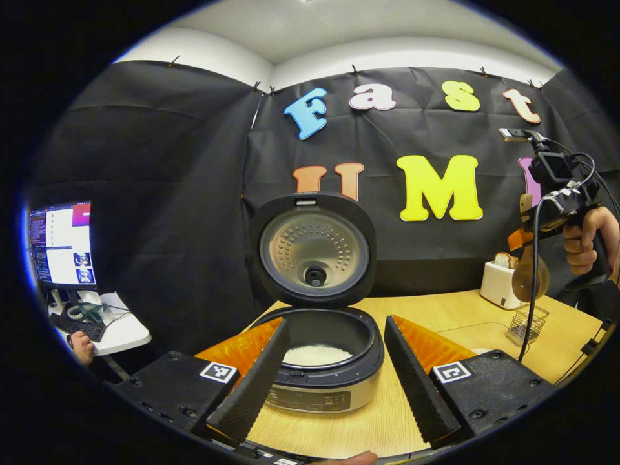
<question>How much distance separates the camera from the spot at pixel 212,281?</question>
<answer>822mm</answer>
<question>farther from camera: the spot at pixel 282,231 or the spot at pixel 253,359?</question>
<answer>the spot at pixel 282,231</answer>
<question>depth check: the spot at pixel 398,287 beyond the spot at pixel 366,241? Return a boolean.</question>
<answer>true</answer>
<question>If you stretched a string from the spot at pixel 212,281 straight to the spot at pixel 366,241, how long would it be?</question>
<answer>770mm</answer>
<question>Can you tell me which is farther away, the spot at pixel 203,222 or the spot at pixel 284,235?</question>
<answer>the spot at pixel 203,222</answer>
